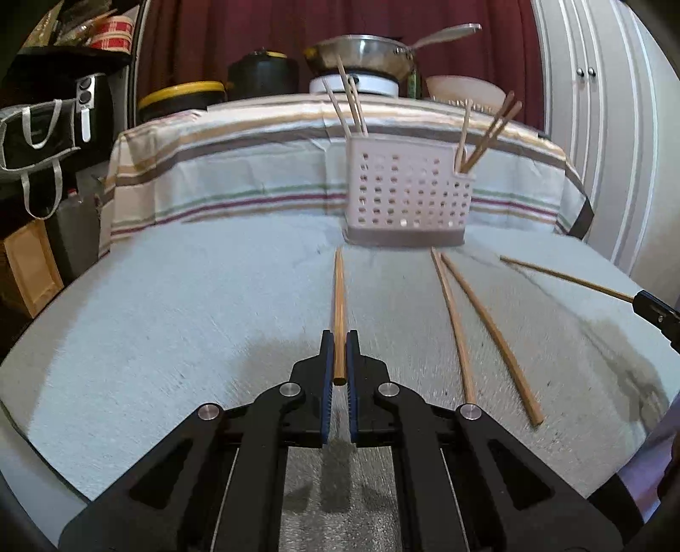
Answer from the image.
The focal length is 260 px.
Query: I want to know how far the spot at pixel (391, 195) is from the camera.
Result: Depth: 32.0 cm.
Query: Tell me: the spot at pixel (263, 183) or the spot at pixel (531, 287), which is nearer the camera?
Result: The spot at pixel (531, 287) is nearer.
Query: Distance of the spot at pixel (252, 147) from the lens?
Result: It's 47.5 cm away.
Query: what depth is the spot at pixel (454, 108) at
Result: 49.7 cm.
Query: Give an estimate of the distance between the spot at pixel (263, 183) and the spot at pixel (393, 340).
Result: Somewhere around 45.0 cm.
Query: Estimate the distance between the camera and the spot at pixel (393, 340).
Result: The depth is 19.2 cm.
